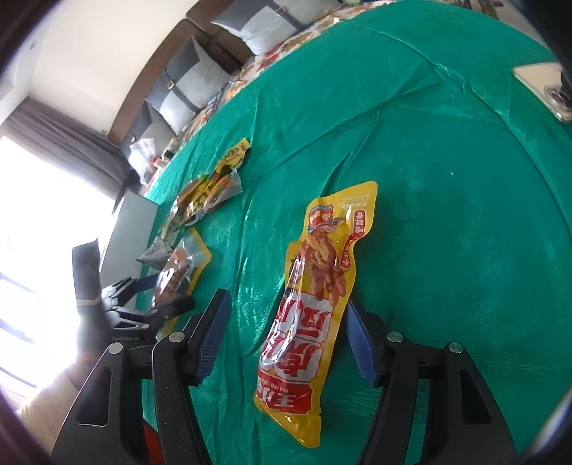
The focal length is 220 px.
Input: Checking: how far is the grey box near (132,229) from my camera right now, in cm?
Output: 43.7
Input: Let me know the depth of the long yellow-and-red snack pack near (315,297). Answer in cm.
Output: 9.6
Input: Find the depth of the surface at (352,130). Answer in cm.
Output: 14.4
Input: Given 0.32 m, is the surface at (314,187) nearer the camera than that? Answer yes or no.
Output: yes
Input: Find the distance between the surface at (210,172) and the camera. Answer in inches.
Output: 11.6
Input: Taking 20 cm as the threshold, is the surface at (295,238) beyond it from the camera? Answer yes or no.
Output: no
